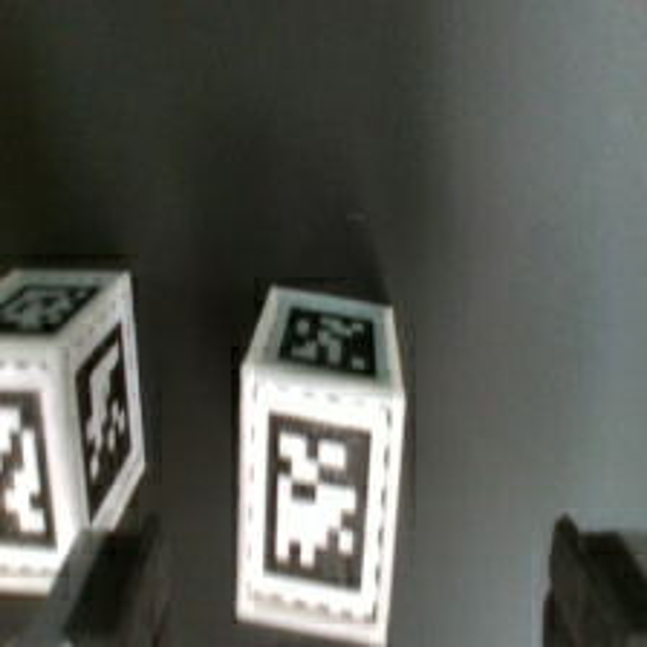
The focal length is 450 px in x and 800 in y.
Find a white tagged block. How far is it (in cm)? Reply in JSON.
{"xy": [322, 397], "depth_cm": 8.5}
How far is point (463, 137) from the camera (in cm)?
10.5
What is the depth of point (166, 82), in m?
0.11
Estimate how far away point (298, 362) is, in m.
0.09
